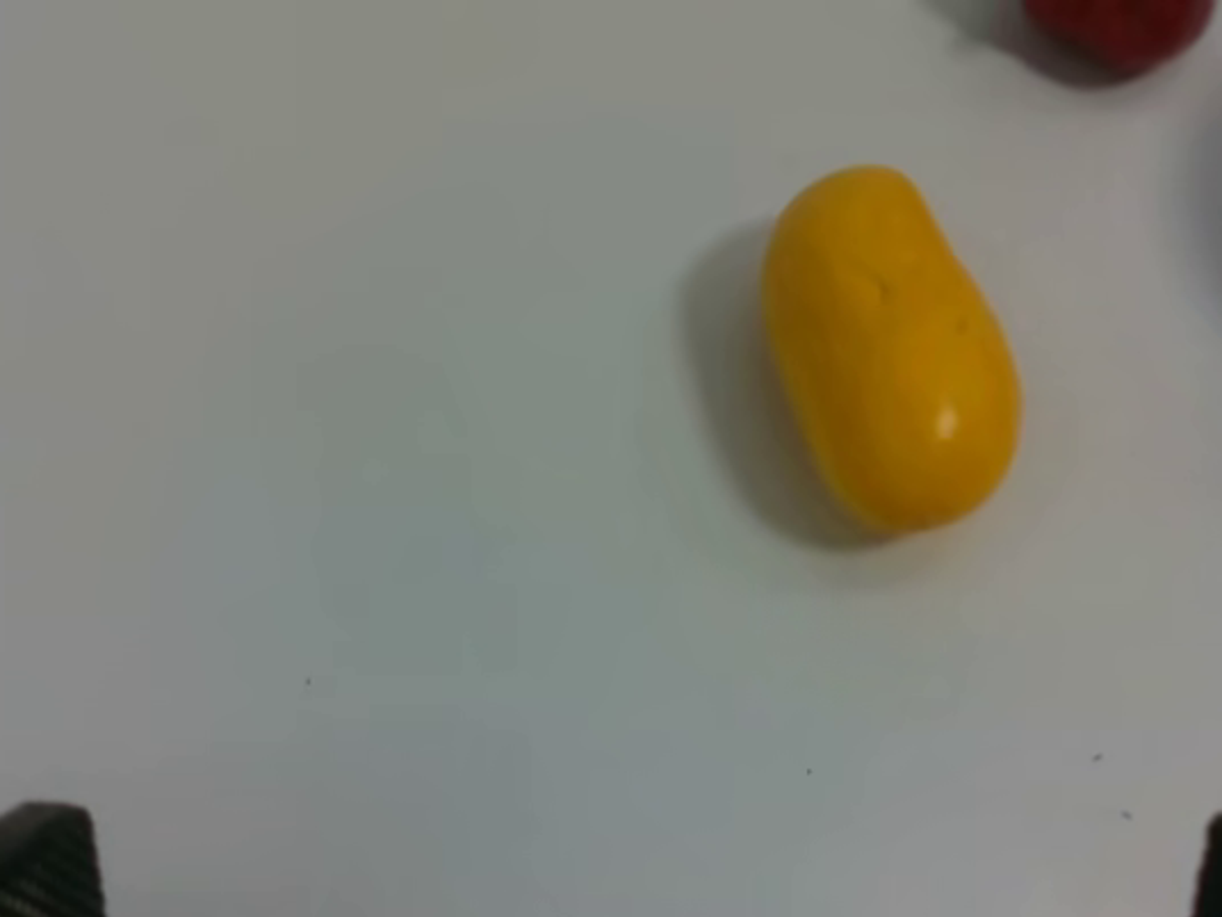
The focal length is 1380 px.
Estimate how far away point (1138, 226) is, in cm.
45.8
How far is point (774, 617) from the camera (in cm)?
38.3
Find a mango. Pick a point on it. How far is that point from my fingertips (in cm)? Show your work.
Where the fingertips would meet: pixel (638, 893), depth: about 12.4 cm
Mango: pixel (890, 347), depth: about 35.9 cm
Forward = object depth - fingertip depth = 35.9 - 12.4 = 23.5 cm
Right of the fingertips: about 7.2 cm
Down from the fingertips: about -8.4 cm
Total distance = sqrt(forward^2 + right^2 + down^2) = sqrt(23.5^2 + 7.2^2 + (-8.4)^2) = 26.0 cm
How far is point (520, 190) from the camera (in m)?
0.455
